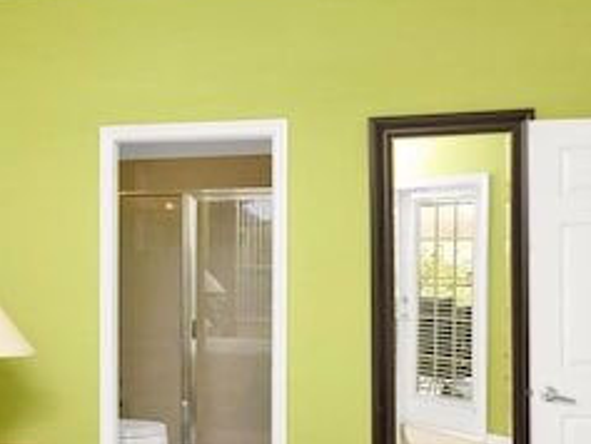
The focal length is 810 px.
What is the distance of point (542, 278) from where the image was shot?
3412 mm

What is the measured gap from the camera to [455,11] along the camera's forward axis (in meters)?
3.66

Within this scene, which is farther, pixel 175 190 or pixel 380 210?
pixel 175 190

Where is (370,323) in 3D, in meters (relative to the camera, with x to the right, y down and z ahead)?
(0.32, 0.45, 3.61)

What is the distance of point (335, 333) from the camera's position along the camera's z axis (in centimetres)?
364

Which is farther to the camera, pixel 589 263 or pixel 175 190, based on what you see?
pixel 175 190

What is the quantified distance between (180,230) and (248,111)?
6.67ft

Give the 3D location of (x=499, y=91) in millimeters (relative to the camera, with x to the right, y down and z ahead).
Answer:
(858, -554, 3639)

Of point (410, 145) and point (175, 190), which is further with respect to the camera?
point (175, 190)

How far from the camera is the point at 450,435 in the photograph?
3.65 metres

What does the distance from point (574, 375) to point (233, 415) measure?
8.73 feet

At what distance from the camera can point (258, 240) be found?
5.56 m

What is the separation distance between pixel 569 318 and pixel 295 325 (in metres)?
1.13

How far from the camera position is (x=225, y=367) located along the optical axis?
550 cm

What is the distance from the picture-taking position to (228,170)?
558cm

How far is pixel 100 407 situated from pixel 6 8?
1.98m

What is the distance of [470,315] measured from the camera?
3.65 meters

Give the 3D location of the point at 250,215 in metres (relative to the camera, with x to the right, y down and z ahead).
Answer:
(-0.32, -0.04, 5.57)

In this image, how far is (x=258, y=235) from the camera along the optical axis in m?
5.55

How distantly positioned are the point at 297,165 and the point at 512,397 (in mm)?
1365

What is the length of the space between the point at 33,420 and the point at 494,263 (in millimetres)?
2249
